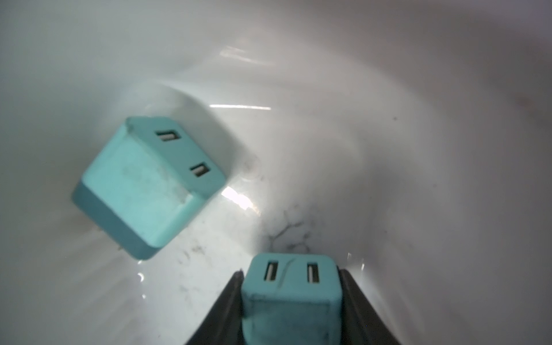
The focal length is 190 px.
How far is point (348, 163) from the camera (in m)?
0.085
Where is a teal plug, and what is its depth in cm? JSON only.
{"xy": [292, 293], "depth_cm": 6.9}
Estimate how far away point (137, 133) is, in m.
0.067
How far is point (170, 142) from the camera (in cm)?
7.4
